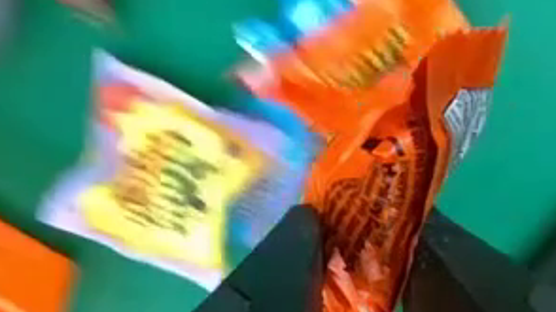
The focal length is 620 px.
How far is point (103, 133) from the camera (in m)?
0.243
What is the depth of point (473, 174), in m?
0.248
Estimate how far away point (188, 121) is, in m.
0.230
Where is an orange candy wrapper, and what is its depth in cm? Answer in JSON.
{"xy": [379, 176], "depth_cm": 9.2}
